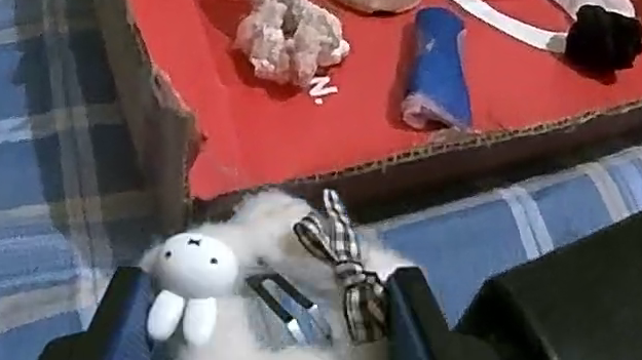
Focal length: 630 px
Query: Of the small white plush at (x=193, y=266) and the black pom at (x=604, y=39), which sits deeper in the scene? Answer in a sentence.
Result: For the small white plush at (x=193, y=266) versus the black pom at (x=604, y=39), the deeper object is the black pom.
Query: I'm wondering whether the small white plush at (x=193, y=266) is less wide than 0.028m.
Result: Yes.
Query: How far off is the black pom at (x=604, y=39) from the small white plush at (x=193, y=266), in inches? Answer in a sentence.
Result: The small white plush at (x=193, y=266) and the black pom at (x=604, y=39) are 10.4in apart.
